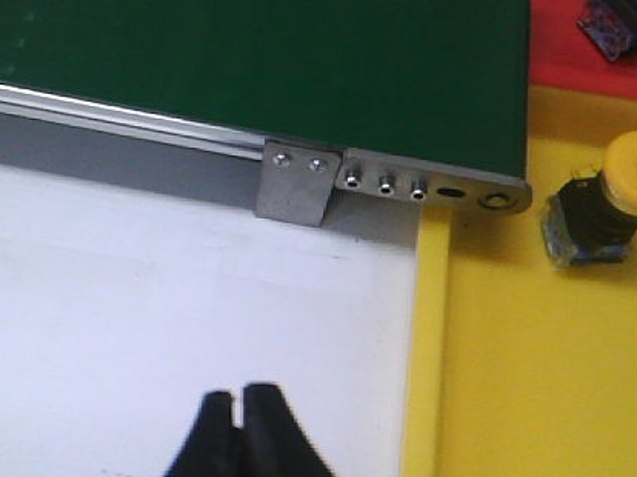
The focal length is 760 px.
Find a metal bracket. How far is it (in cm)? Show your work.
Position in the image: (296, 173)
Edges: (260, 179), (332, 190)
Apparent size = √((332 − 260)² + (190 − 179)²) = 73 px
True size ≈ 3.3 cm
Distance from the camera = focal length × true size ÷ apparent size = 760 × 3.3 ÷ 73 = 34.4 cm
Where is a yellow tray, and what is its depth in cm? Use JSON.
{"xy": [566, 474], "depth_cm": 33.0}
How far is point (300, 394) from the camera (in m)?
0.342
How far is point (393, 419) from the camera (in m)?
0.339
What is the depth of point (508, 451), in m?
0.334
